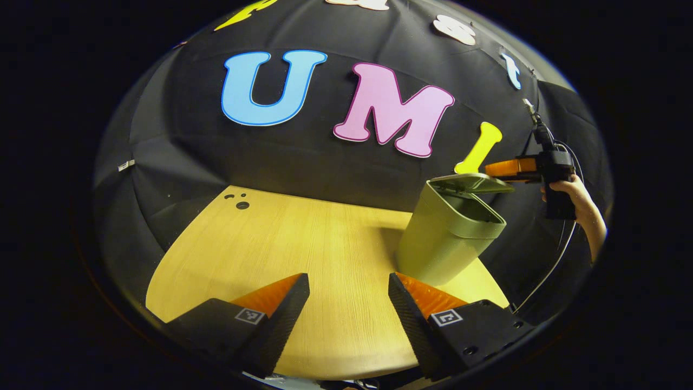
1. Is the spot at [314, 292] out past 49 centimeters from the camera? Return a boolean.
False
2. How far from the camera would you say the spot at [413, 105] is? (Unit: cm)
The camera is 44 centimeters from the spot at [413, 105].
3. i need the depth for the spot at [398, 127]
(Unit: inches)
It's 19 inches away.
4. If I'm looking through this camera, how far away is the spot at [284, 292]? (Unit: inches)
Its depth is about 4 inches.
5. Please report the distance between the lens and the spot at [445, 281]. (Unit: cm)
About 41 centimeters from the camera.
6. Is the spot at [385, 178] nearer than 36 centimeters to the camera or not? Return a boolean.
False
